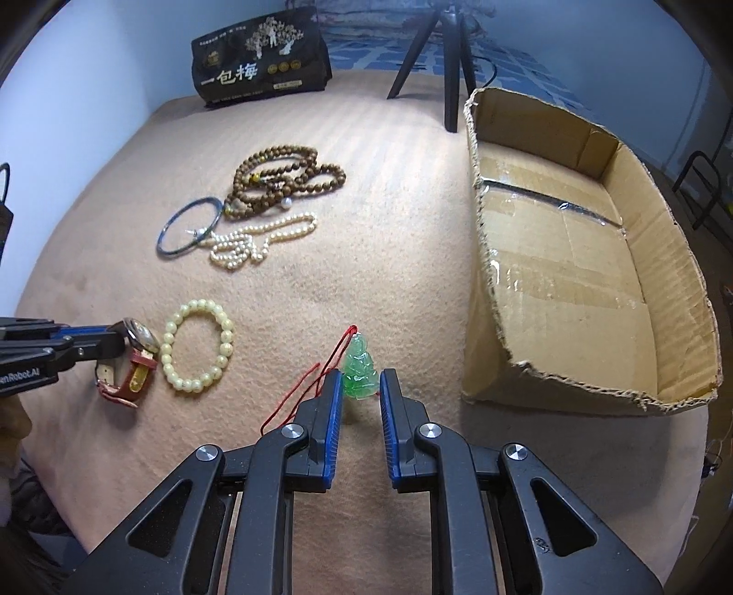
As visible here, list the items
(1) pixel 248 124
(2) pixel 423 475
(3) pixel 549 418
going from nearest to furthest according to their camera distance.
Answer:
(2) pixel 423 475 → (3) pixel 549 418 → (1) pixel 248 124

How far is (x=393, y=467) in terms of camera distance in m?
0.067

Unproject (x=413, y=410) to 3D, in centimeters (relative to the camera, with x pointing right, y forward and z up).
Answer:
(1.8, 8.9, -3.6)

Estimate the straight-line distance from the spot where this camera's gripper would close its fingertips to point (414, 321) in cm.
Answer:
4.4

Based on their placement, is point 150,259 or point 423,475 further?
point 150,259

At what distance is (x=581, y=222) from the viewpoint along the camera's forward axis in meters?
0.171

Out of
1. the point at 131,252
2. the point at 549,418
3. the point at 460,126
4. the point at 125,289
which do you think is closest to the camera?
the point at 549,418

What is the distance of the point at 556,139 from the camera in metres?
0.192

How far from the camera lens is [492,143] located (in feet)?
0.728

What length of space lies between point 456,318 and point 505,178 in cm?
13.7

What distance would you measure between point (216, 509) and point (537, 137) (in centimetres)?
33.6

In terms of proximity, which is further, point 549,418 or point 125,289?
point 125,289

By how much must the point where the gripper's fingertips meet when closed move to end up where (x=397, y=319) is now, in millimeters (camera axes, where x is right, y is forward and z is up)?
(18, 22, 28)

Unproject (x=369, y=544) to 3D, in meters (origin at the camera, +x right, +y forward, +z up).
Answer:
(0.004, 0.097, -0.113)

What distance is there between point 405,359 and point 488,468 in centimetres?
8.1

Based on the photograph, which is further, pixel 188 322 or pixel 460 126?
pixel 460 126

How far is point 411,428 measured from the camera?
79mm

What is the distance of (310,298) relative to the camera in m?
0.162

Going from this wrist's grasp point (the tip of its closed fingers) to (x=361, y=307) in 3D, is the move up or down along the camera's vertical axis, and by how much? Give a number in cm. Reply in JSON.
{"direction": "up", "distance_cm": 3.4}

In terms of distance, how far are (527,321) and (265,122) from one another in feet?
1.189

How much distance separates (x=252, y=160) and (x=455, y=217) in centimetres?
19.8

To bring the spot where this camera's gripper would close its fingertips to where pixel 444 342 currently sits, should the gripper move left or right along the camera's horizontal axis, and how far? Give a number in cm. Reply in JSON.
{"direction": "right", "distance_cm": 4.3}

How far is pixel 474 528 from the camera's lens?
0.040 m

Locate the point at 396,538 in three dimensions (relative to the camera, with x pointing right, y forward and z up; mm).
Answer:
(16, 98, -110)

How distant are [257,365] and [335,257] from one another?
0.263 feet

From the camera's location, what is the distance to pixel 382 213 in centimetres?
18.9

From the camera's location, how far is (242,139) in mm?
276
